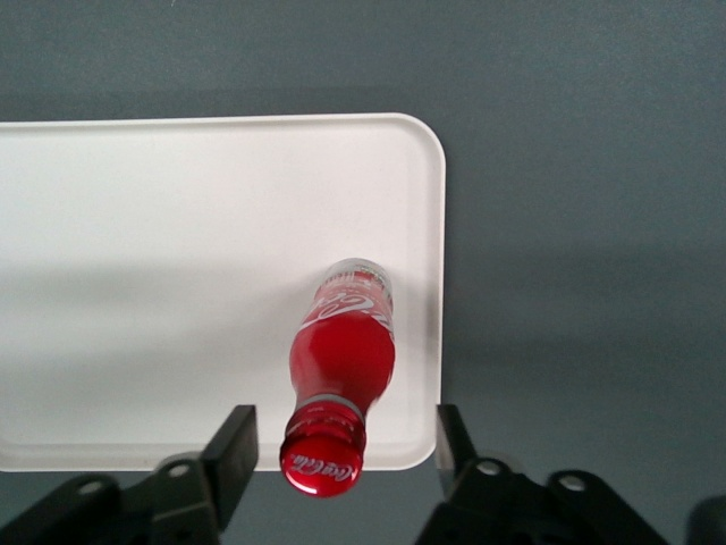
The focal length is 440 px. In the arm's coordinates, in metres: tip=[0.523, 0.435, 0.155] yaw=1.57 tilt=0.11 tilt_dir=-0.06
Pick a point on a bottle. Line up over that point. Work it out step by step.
Bottle: pixel (342, 352)
Going straight down, the gripper lands at: (340, 423)
Gap right in the image: about -0.002 m
Gap up in the image: about 0.010 m
Image right, in the arm's axes = (cos(yaw), sin(yaw)) = (cos(1.57), sin(1.57)) = (0.001, 1.000)
Image up, in the arm's axes = (-sin(yaw), cos(yaw)) = (-1.000, 0.001)
Move = gap right * image right + gap up * image up = -0.002 * (0.001, 1.000) + 0.010 * (-1.000, 0.001) = (-0.010, -0.002) m
Goal = tip + move = (0.523, 0.435) + (-0.010, -0.002) = (0.513, 0.433) m
Length of the move = sqrt((-0.010)^2 + (-0.002)^2) = 0.010 m
Lined up already (within 0.02 m)? 0.010 < 0.02, so yes
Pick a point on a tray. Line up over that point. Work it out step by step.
Tray: pixel (170, 244)
Going straight down, the gripper lands at: (340, 423)
Gap right in the image: about -0.133 m
Gap up in the image: about 0.038 m
Image right, in the arm's axes = (cos(yaw), sin(yaw)) = (cos(1.57), sin(1.57)) = (0.001, 1.000)
Image up, in the arm's axes = (-sin(yaw), cos(yaw)) = (-1.000, 0.001)
Move = gap right * image right + gap up * image up = -0.133 * (0.001, 1.000) + 0.038 * (-1.000, 0.001) = (-0.038, -0.133) m
Goal = tip + move = (0.523, 0.435) + (-0.038, -0.133) = (0.485, 0.302) m
Length of the move = sqrt((-0.038)^2 + (-0.133)^2) = 0.138 m
Lined up already (within 0.02 m)? 0.138 >= 0.02, so no
